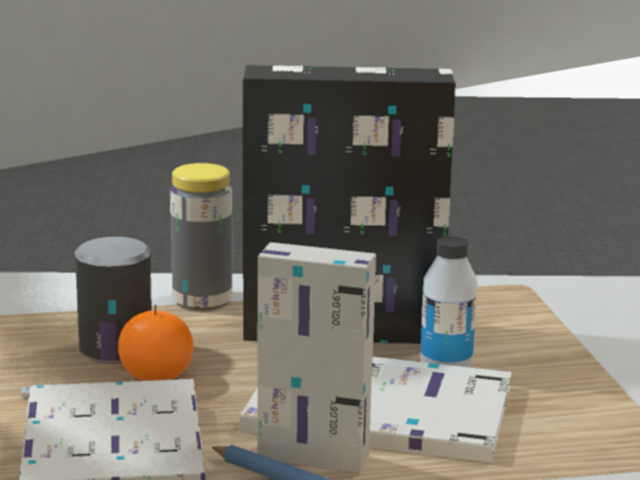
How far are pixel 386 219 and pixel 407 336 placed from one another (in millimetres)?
129

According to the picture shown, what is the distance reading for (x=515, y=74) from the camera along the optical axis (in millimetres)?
6236

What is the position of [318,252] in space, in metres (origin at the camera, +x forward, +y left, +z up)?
(1.218, 0.001, -0.010)

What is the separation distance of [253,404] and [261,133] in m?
0.27

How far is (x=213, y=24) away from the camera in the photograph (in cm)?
524.6

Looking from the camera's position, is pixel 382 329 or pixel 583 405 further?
pixel 382 329

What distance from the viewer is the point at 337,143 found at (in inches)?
56.62

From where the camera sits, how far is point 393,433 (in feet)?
4.23

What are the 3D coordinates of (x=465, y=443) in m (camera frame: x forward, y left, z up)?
(1.275, -0.126, -0.177)

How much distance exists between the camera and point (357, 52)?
5.68 meters

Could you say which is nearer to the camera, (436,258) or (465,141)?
(436,258)

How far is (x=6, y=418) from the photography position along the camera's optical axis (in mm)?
1337

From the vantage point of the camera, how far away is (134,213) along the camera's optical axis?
449.9 centimetres

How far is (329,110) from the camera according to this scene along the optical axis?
1427 mm

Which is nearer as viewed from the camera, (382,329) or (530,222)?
(382,329)

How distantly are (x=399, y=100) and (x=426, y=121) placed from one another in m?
0.03

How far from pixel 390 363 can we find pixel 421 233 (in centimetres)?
13.8
